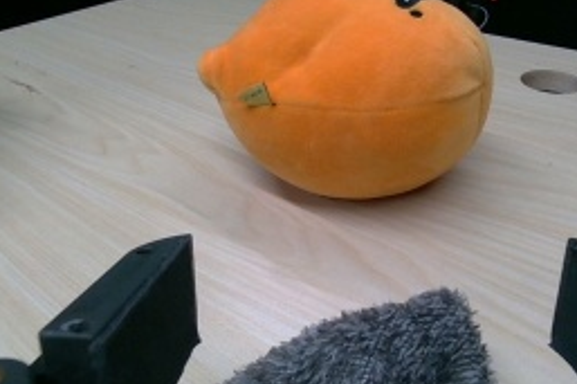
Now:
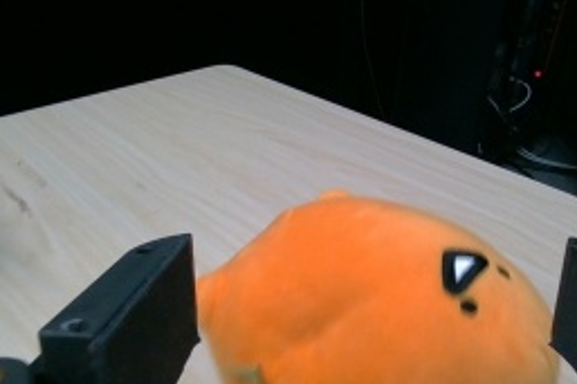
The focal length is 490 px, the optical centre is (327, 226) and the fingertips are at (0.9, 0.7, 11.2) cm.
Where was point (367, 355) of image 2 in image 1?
[343, 53]
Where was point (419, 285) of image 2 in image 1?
[377, 4]
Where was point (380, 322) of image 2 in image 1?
[351, 31]
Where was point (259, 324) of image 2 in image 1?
[261, 59]
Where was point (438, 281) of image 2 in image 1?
[392, 1]
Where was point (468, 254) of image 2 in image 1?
out of view
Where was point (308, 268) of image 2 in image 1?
[292, 8]
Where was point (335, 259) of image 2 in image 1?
out of view
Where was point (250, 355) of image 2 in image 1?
[255, 80]
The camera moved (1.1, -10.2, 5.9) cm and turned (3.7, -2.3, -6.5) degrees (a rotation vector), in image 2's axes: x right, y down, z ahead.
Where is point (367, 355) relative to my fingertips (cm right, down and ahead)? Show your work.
Match in image 1: (343, 53)
Lens distortion: small
With the camera's turn undone = (343, 53) rotated by (-3.7, 2.3, 6.5) degrees = (380, 91)
Shift in y = 91 - 355 = -264 px
Pixels from centre = 91 - 226 = -135 px
Depth = (focal length * move down - pixels from centre * move ahead) / shift = (490 * (-10.2) - (-135) * 5.9) / (-264) = (-4998 - (-796.5)) / (-264) = -4201.5 / (-264) = 15.9 cm
Right of the camera = (x - centre x) * depth / focal length = (367 - 327) * 15.9 / 490 = 1.3 cm
Down from the camera = (y - centre y) * depth / focal length = (355 - 226) * 15.9 / 490 = 4.2 cm
From the fingertips = (right, down, depth) - fingertips = (1.3, 4.2, 15.9) - (0.9, 0.7, 11.2) = (0.4, 3.5, 4.7) cm
Would the fingertips close on that exact spot? no
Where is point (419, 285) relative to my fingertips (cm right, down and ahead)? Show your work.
Match in image 1: (377, 4)
Lens distortion: small
With the camera's turn undone = (377, 4) rotated by (-3.7, 2.3, 6.5) degrees = (418, 48)
Shift in y = 48 - 285 = -237 px
Pixels from centre = 48 - 226 = -178 px
Depth = (focal length * move down - pixels from centre * move ahead) / shift = (490 * (-10.2) - (-178) * 5.9) / (-237) = (-4998 - (-1050.2)) / (-237) = -3947.8 / (-237) = 16.7 cm
Right of the camera = (x - centre x) * depth / focal length = (419 - 327) * 16.7 / 490 = 3.1 cm
Down from the camera = (y - centre y) * depth / focal length = (285 - 226) * 16.7 / 490 = 2.0 cm
From the fingertips = (right, down, depth) - fingertips = (3.1, 2.0, 16.7) - (0.9, 0.7, 11.2) = (2.2, 1.3, 5.5) cm
Would the fingertips close on that exact spot? no
